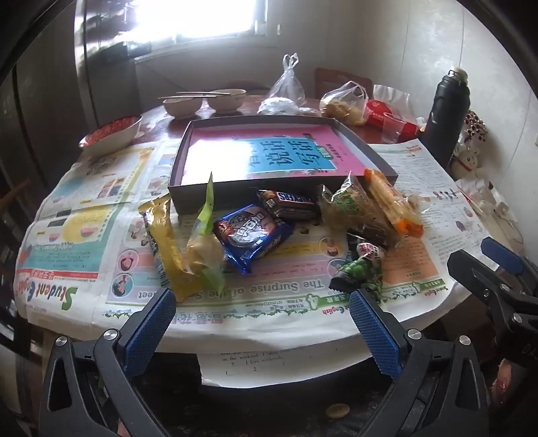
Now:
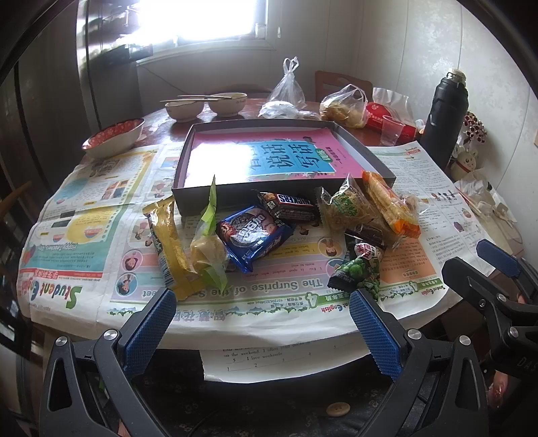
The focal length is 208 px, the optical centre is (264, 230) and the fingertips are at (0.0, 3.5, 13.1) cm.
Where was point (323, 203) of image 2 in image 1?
[324, 201]
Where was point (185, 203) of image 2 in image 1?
[182, 201]
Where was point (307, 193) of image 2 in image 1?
[308, 191]
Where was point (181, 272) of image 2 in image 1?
[177, 273]
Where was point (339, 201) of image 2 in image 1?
[341, 199]
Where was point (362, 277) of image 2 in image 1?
[365, 278]
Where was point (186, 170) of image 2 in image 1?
[183, 168]
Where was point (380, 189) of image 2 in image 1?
[383, 187]
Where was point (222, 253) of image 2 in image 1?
[220, 254]
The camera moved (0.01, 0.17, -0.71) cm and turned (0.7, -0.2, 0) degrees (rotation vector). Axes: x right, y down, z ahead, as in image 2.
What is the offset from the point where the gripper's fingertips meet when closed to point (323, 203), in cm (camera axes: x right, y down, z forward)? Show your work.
Match in image 1: (324, 201)
Lens distortion: small
With the camera's turn undone = (324, 201) rotated by (-0.7, 0.2, 0) degrees = (325, 204)
Parallax in x = 325 - 323 = 2 px, too small to triangulate
Depth ~ 21.6 cm
Right of the camera ~ 6.3 cm
Down from the camera ~ -2.9 cm
Offset = (right, down, depth) - fingertips = (6.3, -2.9, 21.6) - (0.0, 3.5, 13.1) = (6.3, -6.4, 8.5) cm
Between the fingers? no
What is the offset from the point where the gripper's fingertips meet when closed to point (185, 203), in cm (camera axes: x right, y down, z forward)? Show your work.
Match in image 1: (182, 201)
Lens distortion: small
With the camera's turn undone = (182, 201) rotated by (-0.7, 0.2, 0) degrees = (183, 204)
Parallax in x = 183 - 185 = -2 px, too small to triangulate
Depth ~ 22.3 cm
Right of the camera ~ -9.0 cm
Down from the camera ~ -3.0 cm
Offset = (right, down, depth) - fingertips = (-9.0, -3.0, 22.3) - (0.0, 3.5, 13.1) = (-9.0, -6.5, 9.2) cm
Between the fingers? no
